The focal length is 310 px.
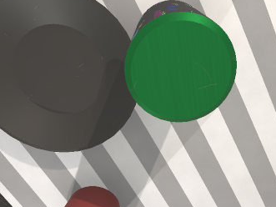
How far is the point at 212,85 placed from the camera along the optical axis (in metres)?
0.18

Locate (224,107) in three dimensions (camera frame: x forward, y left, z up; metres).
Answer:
(0.316, -0.089, -0.004)

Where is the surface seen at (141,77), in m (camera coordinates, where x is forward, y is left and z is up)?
(0.182, -0.002, 0.015)

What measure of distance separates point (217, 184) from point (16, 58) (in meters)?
0.25

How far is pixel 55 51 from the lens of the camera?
30.0cm

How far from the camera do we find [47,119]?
322 millimetres

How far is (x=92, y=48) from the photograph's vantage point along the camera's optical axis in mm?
297

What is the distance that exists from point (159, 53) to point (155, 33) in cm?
1.1

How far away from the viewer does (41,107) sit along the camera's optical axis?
12.65 inches

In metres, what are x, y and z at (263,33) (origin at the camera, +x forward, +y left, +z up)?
(0.288, -0.116, 0.065)

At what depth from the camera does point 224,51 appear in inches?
6.87

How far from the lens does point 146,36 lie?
0.17m

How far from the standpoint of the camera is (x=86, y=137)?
31.5cm

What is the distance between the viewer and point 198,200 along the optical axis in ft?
1.18
